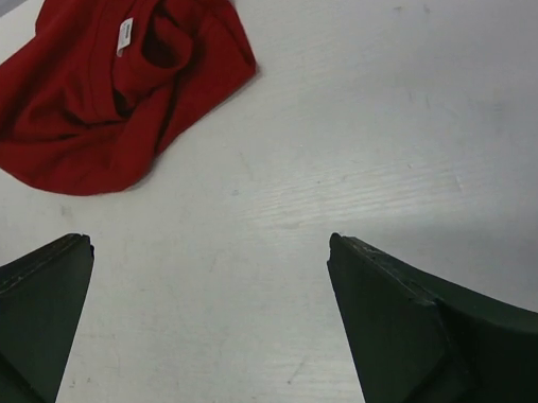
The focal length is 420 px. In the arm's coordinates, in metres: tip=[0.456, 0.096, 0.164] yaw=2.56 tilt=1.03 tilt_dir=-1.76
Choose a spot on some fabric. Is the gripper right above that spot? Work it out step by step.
Fabric: pixel (75, 118)
Spot straight below the gripper: (331, 206)
Offset right in the image ~ -0.216 m
Offset up in the image ~ 0.073 m
Image right, in the arm's axes = (cos(yaw), sin(yaw)) = (cos(2.56), sin(2.56)) = (-0.836, 0.549)
Image up, in the arm's axes = (-sin(yaw), cos(yaw)) = (-0.549, -0.836)
Move = offset right * image right + offset up * image up = -0.216 * (-0.836, 0.549) + 0.073 * (-0.549, -0.836) = (0.140, -0.180) m
Goal = tip + move = (0.456, 0.096) + (0.140, -0.180) = (0.596, -0.084) m
Distance to move = sqrt(0.140**2 + (-0.180)**2) = 0.228 m
Lined up (within 0.02 m)? 0.228 >= 0.02, so no
